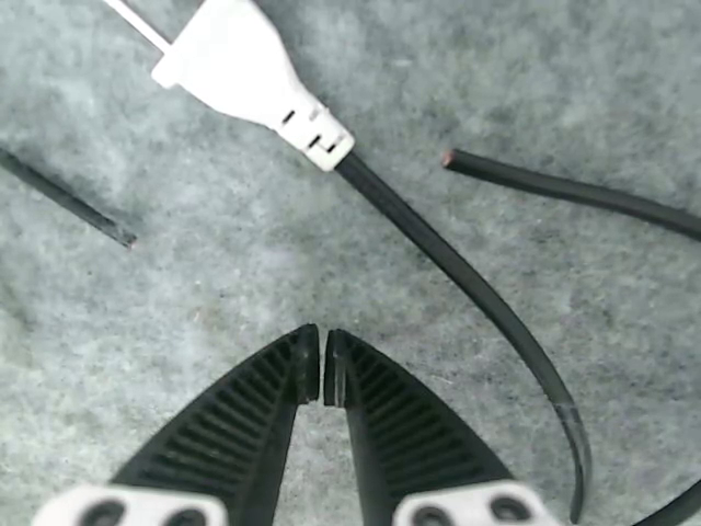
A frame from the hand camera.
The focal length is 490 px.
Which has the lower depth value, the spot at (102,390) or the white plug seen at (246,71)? The white plug seen at (246,71), by the look of it.
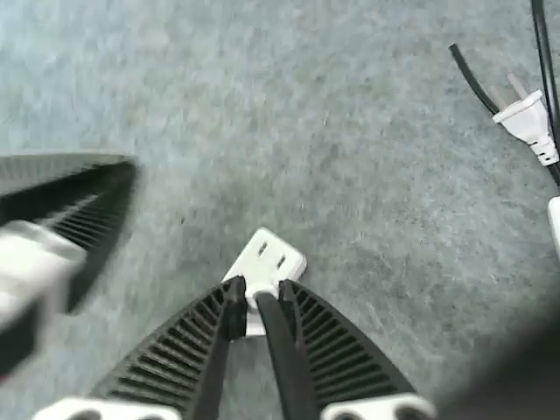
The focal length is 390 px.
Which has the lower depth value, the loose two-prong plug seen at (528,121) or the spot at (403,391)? The spot at (403,391), by the look of it.
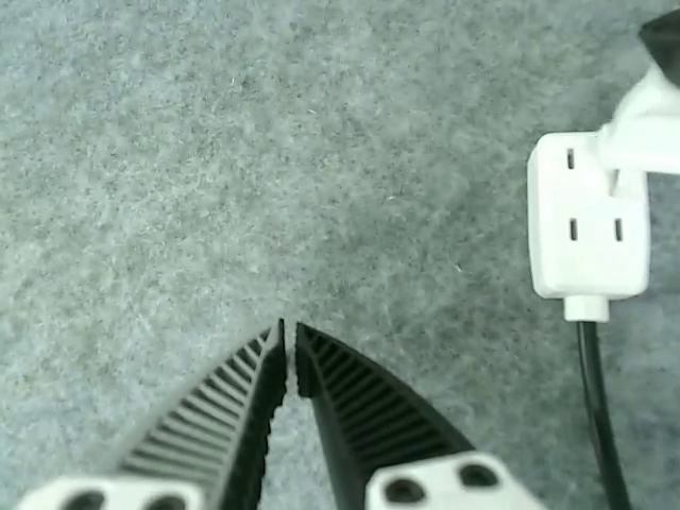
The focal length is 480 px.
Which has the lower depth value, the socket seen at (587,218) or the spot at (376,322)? The socket seen at (587,218), by the look of it.
